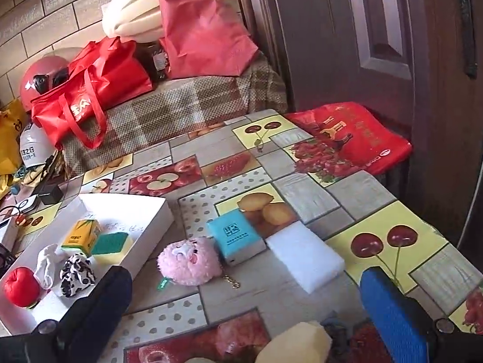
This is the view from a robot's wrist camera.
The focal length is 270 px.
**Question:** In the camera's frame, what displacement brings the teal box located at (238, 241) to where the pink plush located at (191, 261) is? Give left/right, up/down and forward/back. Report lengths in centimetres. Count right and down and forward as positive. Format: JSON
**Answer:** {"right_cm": -5.2, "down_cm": 1.9, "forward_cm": -2.5}

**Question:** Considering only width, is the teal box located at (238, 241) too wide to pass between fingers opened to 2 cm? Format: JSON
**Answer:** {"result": true}

